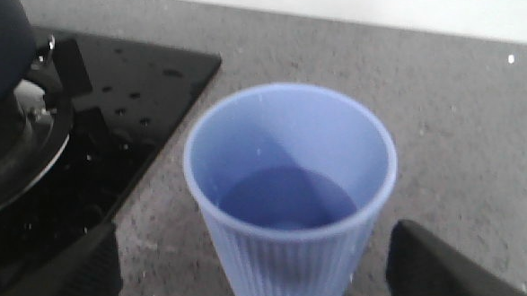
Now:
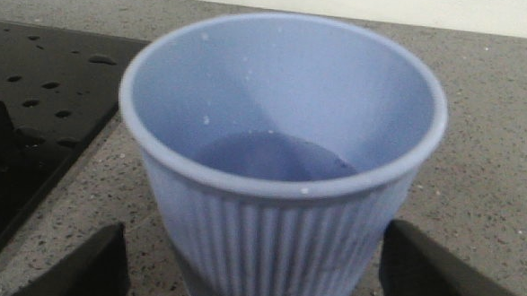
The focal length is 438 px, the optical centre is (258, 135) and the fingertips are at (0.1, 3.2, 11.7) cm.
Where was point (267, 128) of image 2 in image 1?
[291, 163]
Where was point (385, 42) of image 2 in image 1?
[364, 113]
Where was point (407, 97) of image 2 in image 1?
[376, 152]
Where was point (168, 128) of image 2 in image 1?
[217, 166]
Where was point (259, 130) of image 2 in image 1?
[285, 165]
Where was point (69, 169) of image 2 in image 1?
[151, 165]
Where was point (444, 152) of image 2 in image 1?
[449, 162]
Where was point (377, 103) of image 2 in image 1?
[359, 153]
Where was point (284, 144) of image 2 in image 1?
[303, 177]
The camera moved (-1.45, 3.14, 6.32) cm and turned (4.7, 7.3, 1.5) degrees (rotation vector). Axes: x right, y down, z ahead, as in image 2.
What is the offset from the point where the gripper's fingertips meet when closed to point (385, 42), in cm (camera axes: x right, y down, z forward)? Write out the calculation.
In image 1: (364, 113)
Lens distortion: small
Without the rotation = (364, 113) rotated by (-4.7, -7.3, -1.5) degrees = (306, 147)
Shift in y = 147 - 42 = 105 px
Pixels from centre = 147 - 135 = 12 px
Depth = (focal length * move down - pixels from centre * move ahead) / shift = (438 * 3.14 - 12 * 6.32) / 105 = (1375.32 - 75.84) / 105 = 1299.48 / 105 = 12.4 cm
Right of the camera = (x - centre x) * depth / focal length = (385 - 258) * 12.4 / 438 = 3.6 cm
Down from the camera = (y - centre y) * depth / focal length = (42 - 135) * 12.4 / 438 = -2.6 cm
Offset = (right, down, depth) - fingertips = (3.6, -2.6, 12.4) - (0.1, 3.2, 11.7) = (3.5, -5.8, 0.7) cm
Would closing now pinch that exact spot? no
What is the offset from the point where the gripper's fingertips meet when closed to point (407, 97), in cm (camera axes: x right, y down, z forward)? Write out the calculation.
In image 1: (376, 152)
Lens distortion: small
Without the rotation = (376, 152) rotated by (-4.7, -7.3, -1.5) degrees = (319, 185)
Shift in x = 319 - 407 = -88 px
Pixels from centre = 319 - 258 = 61 px
Depth = (focal length * move right - pixels from centre * move ahead) / shift = (438 * (-1.45) - 61 * 6.32) / (-88) = (-635.1 - 385.52) / (-88) = -1020.62 / (-88) = 11.6 cm
Right of the camera = (x - centre x) * depth / focal length = (407 - 258) * 11.6 / 438 = 3.9 cm
Down from the camera = (y - centre y) * depth / focal length = (97 - 135) * 11.6 / 438 = -1.0 cm
Offset = (right, down, depth) - fingertips = (3.9, -1.0, 11.6) - (0.1, 3.2, 11.7) = (3.8, -4.2, -0.1) cm
Would closing now pinch that exact spot? no
